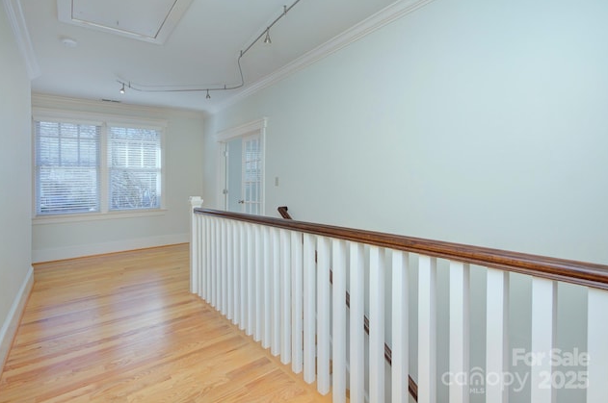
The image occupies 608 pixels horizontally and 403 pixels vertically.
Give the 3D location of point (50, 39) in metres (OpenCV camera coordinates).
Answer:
(-2.36, -1.51, 2.70)

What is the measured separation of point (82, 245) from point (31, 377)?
3.51m

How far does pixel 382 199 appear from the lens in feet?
7.85

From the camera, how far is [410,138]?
85.9 inches

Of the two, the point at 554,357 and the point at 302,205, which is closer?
the point at 554,357

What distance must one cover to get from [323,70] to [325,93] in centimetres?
24

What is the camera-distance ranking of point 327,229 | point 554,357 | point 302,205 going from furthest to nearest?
point 302,205 > point 327,229 > point 554,357

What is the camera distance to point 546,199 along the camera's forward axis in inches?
61.5

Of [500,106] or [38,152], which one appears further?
[38,152]

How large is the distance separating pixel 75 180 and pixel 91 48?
8.68 feet

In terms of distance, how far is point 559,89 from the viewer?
4.97 feet

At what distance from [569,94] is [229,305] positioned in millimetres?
2583

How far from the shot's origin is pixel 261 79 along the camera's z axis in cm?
376

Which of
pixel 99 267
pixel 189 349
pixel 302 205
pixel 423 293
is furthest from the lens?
pixel 99 267

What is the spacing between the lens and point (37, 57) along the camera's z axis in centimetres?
306

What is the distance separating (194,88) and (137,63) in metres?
0.92

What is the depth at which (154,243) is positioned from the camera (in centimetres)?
543

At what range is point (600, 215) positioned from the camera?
140 cm

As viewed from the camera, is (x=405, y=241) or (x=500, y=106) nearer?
(x=405, y=241)

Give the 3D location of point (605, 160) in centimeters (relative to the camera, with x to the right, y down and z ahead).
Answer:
(143, -20, 138)

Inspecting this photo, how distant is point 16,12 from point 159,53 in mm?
1062

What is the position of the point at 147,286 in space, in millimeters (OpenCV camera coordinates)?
(-1808, 983, 3374)

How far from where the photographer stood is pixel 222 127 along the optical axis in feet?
16.6
